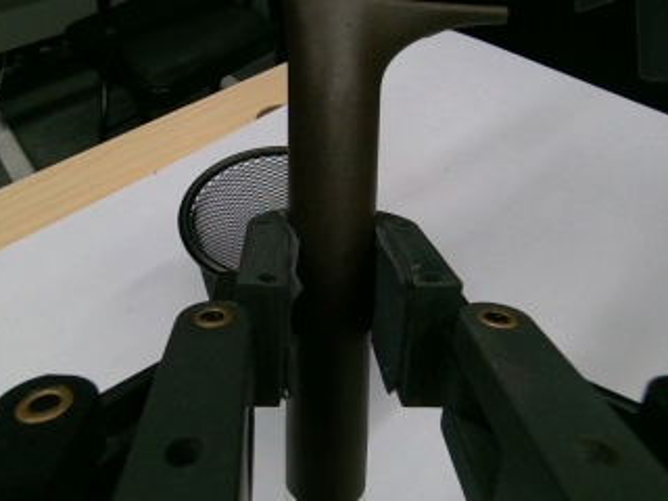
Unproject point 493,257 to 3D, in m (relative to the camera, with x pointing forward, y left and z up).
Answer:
(0.323, -0.110, -0.005)

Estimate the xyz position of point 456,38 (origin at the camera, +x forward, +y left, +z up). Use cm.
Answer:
(53.4, -14.0, 24.5)

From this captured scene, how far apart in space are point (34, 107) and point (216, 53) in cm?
98.7

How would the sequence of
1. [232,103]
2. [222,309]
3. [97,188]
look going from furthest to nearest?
[232,103]
[97,188]
[222,309]

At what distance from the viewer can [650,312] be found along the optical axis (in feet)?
0.985

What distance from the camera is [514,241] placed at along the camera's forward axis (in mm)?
334

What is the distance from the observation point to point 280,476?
225 mm

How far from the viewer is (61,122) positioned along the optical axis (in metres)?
1.492

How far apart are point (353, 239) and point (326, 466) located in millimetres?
47

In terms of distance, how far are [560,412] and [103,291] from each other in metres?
0.298

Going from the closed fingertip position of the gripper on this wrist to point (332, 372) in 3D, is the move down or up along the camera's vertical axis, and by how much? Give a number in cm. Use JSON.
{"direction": "down", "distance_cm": 2.3}

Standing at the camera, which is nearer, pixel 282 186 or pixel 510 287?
pixel 282 186

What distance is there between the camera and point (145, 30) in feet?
3.312

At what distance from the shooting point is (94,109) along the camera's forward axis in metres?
1.546

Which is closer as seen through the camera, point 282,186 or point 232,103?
point 282,186

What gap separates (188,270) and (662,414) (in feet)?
0.930

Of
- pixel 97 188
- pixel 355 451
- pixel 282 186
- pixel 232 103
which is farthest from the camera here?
pixel 232 103

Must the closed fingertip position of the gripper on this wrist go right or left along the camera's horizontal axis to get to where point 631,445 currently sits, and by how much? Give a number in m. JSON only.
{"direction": "right", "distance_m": 0.030}

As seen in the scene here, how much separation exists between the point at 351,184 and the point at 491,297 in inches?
9.56

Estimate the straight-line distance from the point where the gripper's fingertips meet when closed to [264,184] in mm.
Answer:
142

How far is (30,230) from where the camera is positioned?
13.75 inches

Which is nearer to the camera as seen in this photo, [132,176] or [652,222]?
[652,222]

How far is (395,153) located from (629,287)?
0.195 metres

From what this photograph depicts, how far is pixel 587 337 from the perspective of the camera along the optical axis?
0.938ft

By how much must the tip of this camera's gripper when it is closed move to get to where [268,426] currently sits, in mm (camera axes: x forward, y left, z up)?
(128, 36, -92)

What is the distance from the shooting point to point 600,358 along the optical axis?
0.908 feet

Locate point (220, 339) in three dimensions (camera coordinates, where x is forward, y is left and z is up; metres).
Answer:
(0.063, 0.016, -0.013)
